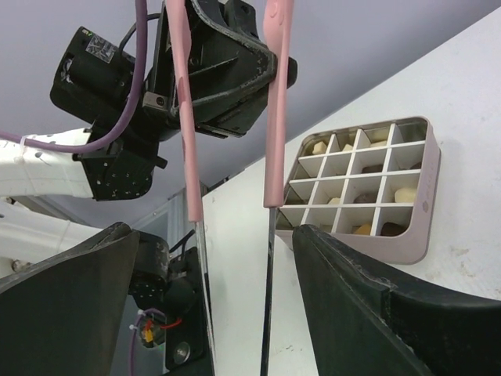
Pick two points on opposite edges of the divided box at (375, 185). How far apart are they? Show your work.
Physical size ~ 19.2 cm
Opposite edges: (290, 173), (434, 194)
Apparent size = sqrt((434 - 290)**2 + (194 - 173)**2) = 146 px
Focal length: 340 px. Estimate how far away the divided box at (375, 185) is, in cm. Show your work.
Depth = focal length * physical size / apparent size = 340 * 19.2 / 146 = 44.7 cm
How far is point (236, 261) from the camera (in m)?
0.546
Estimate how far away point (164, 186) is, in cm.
76.7
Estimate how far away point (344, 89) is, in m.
0.662
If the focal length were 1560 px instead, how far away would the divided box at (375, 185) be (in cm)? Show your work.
Depth = focal length * physical size / apparent size = 1560 * 19.2 / 146 = 205.2 cm
